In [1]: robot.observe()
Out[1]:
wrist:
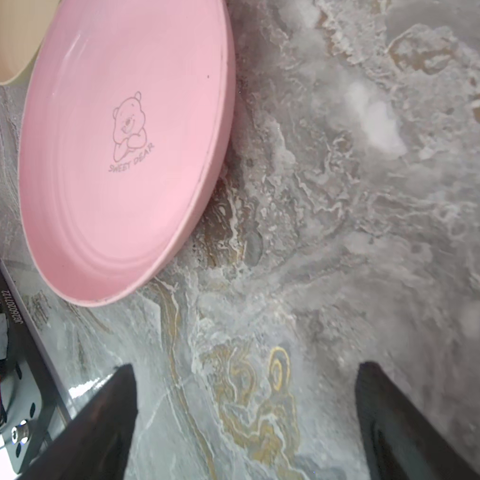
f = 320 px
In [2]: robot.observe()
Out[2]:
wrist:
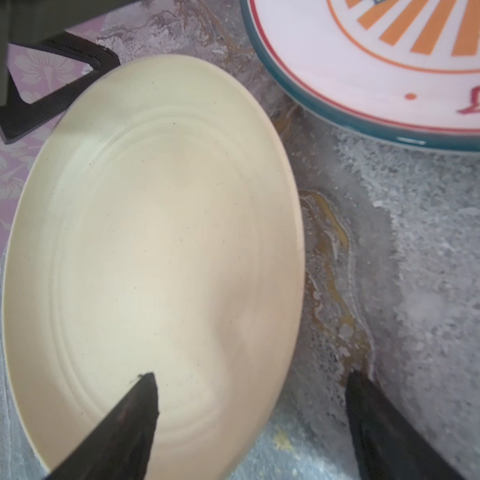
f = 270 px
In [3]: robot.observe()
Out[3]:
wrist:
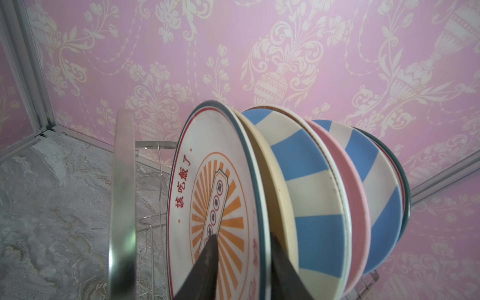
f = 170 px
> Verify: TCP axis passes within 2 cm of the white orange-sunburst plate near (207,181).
No.
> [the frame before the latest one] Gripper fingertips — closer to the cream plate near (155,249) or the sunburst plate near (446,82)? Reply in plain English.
It's the cream plate that's closer.
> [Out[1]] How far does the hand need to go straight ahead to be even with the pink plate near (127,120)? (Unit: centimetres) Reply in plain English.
14.1 cm more.
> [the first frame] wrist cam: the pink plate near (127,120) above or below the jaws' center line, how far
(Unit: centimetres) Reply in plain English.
Roughly 4.0 cm up.
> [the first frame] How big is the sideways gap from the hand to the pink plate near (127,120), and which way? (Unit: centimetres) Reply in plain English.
About 7.6 cm to the left.
